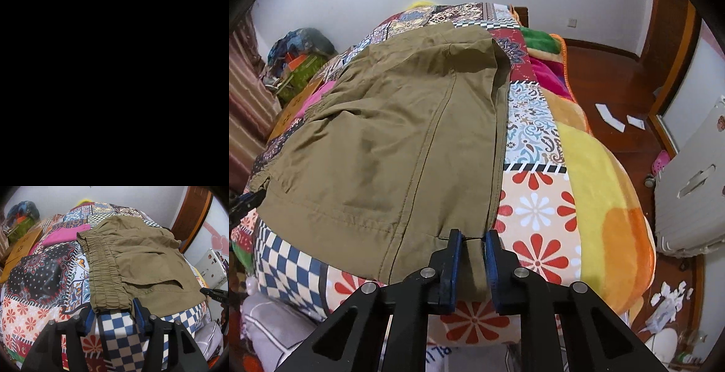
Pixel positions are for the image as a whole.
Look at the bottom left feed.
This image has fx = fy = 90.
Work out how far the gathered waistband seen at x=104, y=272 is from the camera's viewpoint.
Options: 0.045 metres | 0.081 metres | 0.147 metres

0.147 metres

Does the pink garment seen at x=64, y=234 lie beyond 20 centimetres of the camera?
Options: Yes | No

Yes

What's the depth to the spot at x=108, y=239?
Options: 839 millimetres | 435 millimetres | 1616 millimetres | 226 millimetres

226 millimetres

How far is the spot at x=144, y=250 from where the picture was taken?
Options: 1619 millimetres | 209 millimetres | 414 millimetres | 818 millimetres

209 millimetres

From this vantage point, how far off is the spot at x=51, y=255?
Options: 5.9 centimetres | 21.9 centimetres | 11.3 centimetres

21.9 centimetres

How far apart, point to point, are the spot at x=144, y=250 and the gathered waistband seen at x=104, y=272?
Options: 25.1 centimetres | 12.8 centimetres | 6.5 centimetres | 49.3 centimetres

12.8 centimetres

